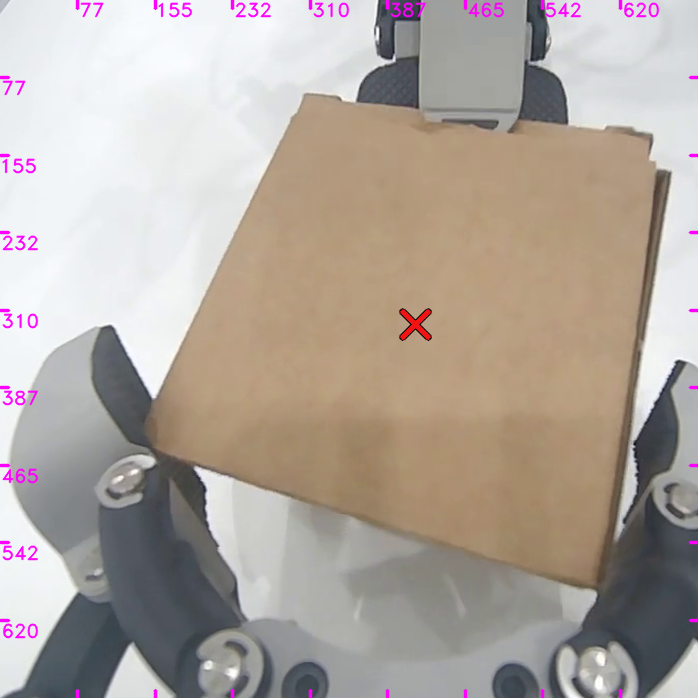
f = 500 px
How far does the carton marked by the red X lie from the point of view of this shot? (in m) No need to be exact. approximately 0.10 metres
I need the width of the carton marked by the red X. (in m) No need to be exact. approximately 0.09 metres
